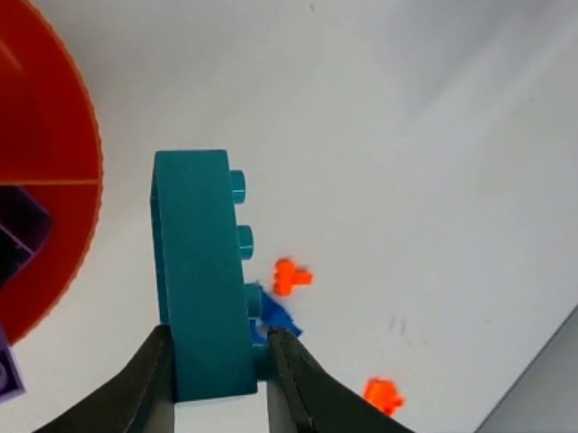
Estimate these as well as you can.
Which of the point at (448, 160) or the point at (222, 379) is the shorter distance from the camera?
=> point at (222, 379)
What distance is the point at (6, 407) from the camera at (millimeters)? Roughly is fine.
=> 294
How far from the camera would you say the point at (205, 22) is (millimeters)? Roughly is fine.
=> 314
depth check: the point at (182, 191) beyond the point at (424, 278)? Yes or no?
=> no
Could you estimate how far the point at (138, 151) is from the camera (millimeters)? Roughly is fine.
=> 307
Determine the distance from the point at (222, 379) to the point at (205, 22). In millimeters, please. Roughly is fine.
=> 236
